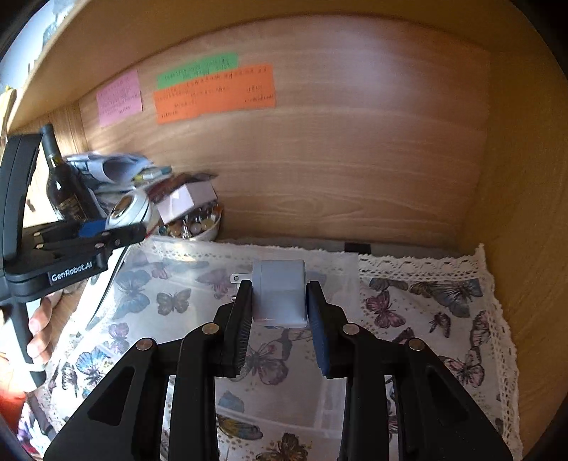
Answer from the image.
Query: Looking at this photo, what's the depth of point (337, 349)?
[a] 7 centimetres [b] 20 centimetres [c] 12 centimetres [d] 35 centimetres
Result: a
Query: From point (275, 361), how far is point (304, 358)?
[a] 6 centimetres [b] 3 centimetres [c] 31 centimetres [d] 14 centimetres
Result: b
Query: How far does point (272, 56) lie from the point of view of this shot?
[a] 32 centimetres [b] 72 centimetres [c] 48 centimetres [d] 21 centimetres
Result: d
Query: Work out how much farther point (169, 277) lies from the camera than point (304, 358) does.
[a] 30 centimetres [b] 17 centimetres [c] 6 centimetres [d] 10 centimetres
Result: d
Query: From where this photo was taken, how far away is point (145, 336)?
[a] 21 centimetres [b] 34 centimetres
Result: a
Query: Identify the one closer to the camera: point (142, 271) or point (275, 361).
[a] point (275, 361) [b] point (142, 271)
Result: a
